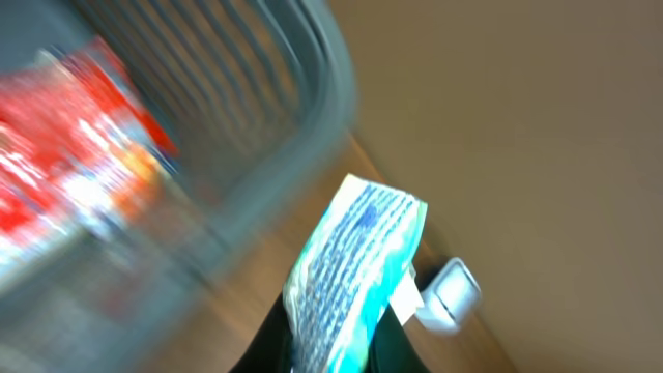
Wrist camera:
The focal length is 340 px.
estimated depth of the spot at [179, 331]: 15.5 inches
the spot at [306, 74] camera distance: 9.1 inches
greater camera distance (the spot at [115, 238], the spot at [537, 266]): the spot at [537, 266]
distance between the spot at [179, 331] and the spot at [301, 326]: 15.3 inches
